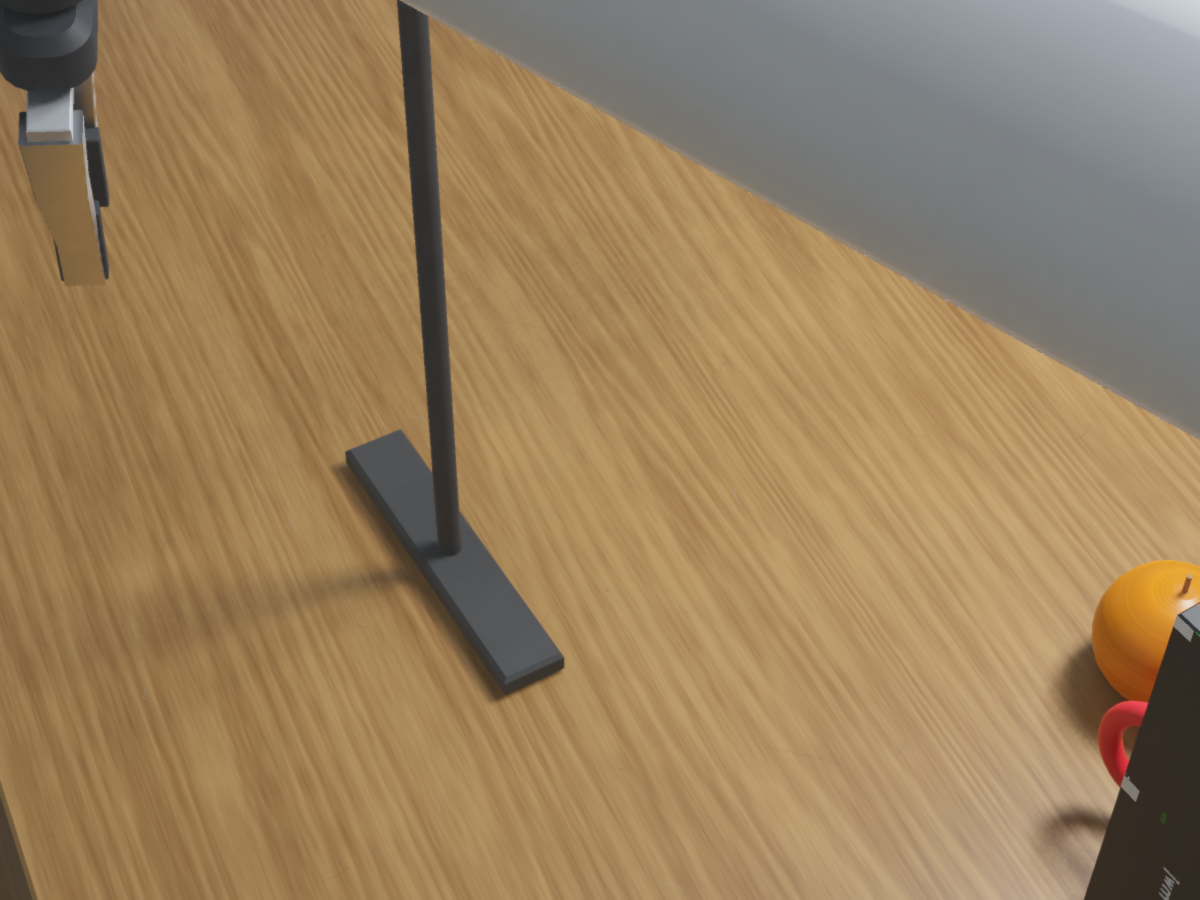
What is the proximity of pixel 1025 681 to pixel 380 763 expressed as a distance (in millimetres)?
286

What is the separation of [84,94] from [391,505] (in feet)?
0.877

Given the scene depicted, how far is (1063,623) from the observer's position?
0.967 metres

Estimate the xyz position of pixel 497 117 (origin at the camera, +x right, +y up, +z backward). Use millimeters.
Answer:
(-58, 189, -1213)

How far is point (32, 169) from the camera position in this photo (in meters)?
0.733

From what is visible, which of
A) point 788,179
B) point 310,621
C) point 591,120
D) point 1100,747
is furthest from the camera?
point 591,120

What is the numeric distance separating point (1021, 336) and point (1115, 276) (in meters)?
0.036

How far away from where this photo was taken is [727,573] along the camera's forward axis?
0.985 meters

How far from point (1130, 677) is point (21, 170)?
25.95 inches

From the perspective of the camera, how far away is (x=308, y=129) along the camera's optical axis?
1.205 m

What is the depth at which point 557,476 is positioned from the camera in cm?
102.6

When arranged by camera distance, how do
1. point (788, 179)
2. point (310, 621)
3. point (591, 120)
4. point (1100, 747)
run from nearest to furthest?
point (788, 179)
point (1100, 747)
point (310, 621)
point (591, 120)

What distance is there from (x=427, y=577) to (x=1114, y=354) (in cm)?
65.1

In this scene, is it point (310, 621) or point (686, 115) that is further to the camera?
point (310, 621)

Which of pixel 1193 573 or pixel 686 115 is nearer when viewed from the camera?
pixel 686 115

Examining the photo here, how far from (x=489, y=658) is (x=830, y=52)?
23.43 inches

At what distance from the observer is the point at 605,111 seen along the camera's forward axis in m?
0.444

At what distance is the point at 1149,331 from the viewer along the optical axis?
1.108ft

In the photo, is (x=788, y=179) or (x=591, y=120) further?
(x=591, y=120)

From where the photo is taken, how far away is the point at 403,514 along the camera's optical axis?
3.257 ft

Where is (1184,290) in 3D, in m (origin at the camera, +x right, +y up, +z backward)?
(0.090, 0.025, -0.330)

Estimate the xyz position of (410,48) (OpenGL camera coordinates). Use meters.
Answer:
(-0.068, 0.145, -0.768)

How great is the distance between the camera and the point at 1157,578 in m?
0.908
